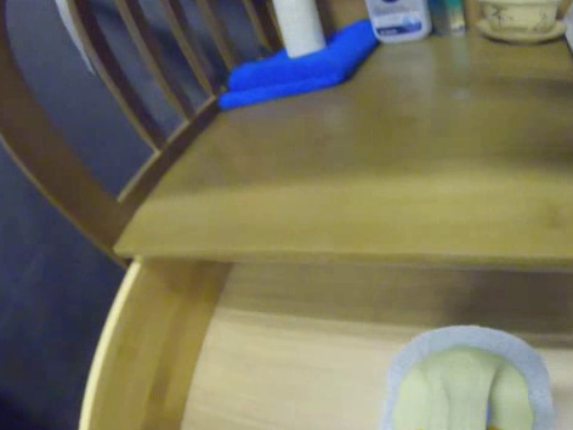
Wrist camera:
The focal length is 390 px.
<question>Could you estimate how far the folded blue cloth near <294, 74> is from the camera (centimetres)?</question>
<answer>34.8 centimetres</answer>
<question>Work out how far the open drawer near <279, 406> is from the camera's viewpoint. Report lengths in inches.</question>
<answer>9.9 inches</answer>
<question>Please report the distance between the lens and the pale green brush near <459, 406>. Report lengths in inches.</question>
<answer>4.3 inches</answer>
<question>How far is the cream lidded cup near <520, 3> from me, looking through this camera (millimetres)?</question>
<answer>252 millimetres</answer>
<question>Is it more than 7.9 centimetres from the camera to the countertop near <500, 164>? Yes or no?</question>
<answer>Yes</answer>
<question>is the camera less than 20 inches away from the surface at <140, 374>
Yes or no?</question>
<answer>Yes</answer>
